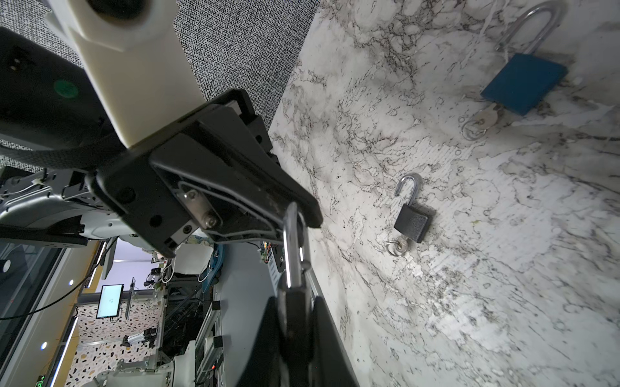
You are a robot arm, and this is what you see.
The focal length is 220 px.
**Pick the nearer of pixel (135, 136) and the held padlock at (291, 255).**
The held padlock at (291, 255).

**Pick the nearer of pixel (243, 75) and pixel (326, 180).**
Pixel (326, 180).

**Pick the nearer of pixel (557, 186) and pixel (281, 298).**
Pixel (281, 298).

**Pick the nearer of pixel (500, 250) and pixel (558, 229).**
Pixel (558, 229).

